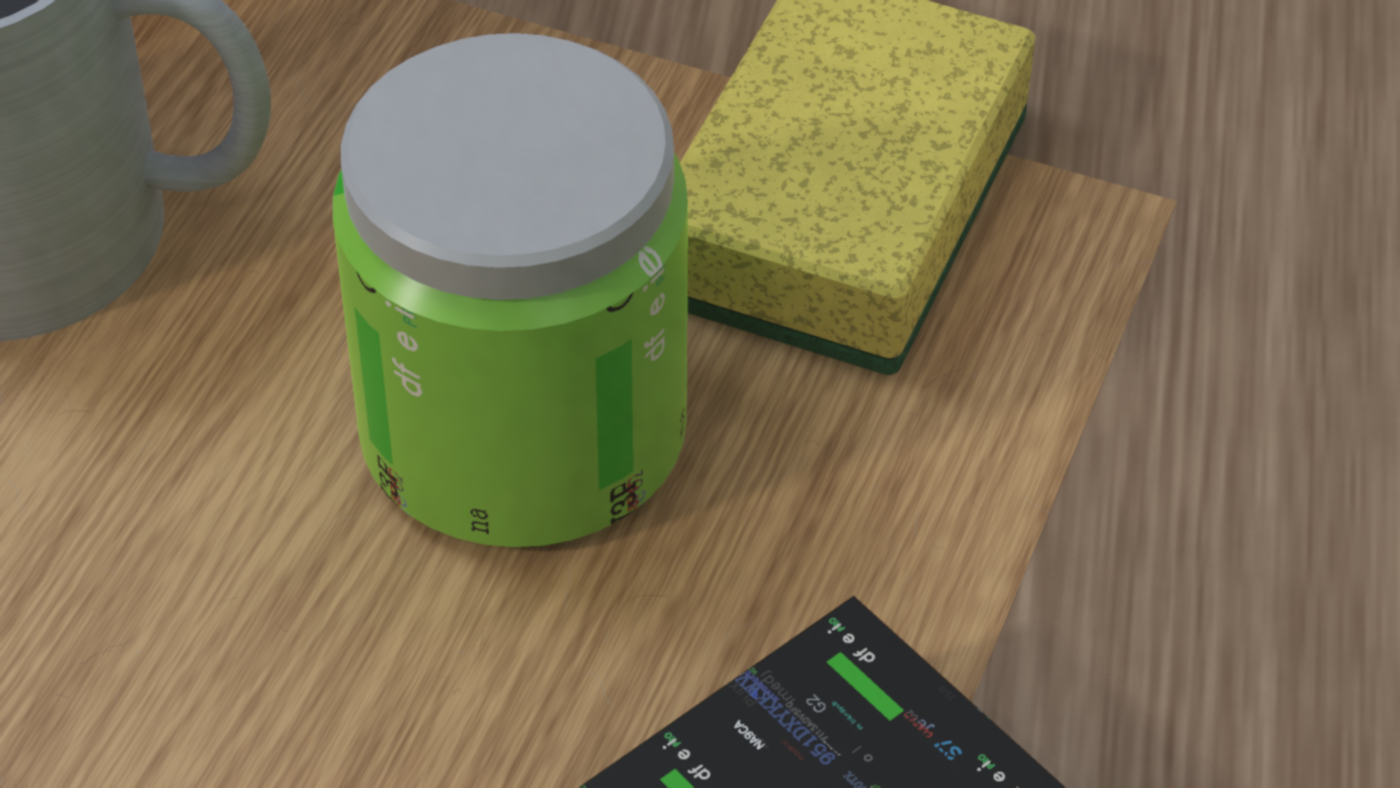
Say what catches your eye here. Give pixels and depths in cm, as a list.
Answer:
- jar (514, 288): 70.8 cm

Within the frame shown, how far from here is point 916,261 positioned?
805 mm

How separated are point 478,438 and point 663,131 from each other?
0.290 feet

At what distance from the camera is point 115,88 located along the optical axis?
0.797 meters

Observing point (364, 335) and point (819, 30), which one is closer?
point (364, 335)

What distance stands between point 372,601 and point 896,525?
13.7 centimetres

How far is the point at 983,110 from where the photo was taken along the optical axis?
84.3cm

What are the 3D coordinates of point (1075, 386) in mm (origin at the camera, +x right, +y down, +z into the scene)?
(102, -2, 821)

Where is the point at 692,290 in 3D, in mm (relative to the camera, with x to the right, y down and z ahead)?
(-2, -28, 828)

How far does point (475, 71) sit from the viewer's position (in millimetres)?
742

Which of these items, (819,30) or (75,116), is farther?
(819,30)

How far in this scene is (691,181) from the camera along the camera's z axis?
82.3 cm

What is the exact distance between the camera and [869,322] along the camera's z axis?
80.9 centimetres

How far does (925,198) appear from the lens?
0.820m

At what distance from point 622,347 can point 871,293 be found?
3.71 inches

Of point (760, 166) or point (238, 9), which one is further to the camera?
point (238, 9)

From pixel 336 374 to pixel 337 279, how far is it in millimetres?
35

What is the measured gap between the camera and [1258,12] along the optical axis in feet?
3.021
